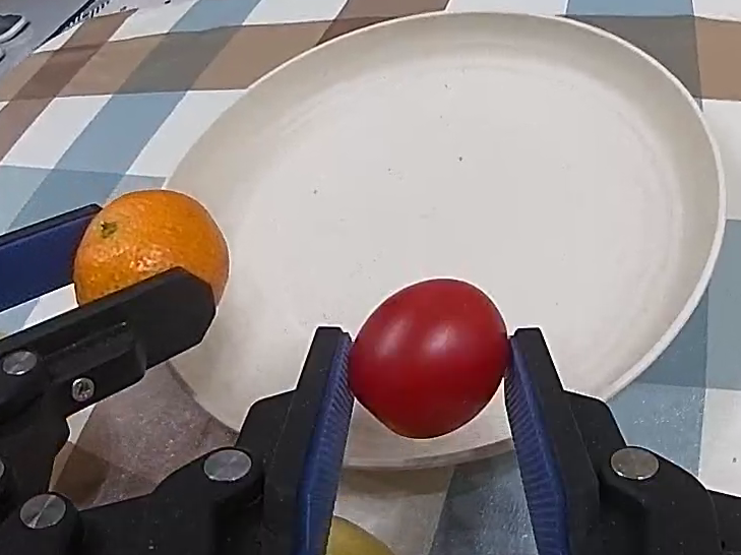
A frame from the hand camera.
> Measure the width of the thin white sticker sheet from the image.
Can't see any thin white sticker sheet
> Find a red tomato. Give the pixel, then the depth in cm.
<429, 358>, 10.8 centimetres
